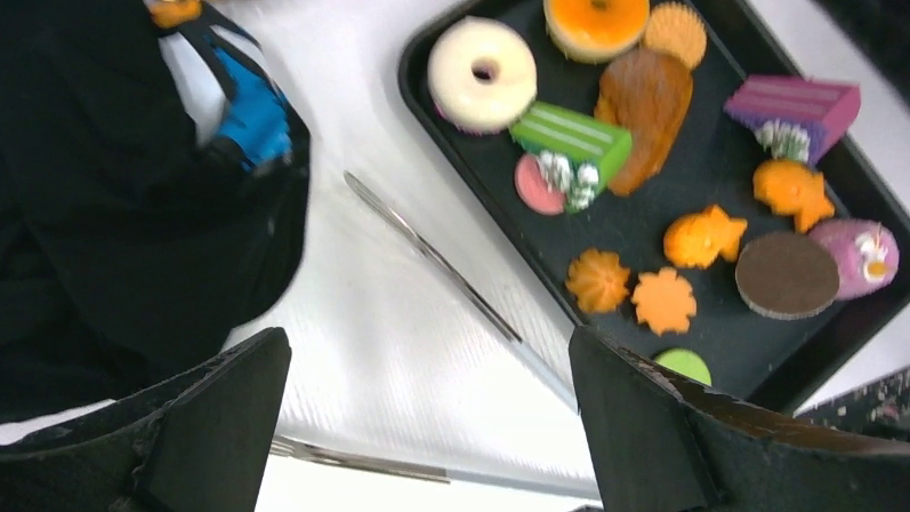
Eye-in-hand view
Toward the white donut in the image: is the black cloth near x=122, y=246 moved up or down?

up

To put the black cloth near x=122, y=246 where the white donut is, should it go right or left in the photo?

right

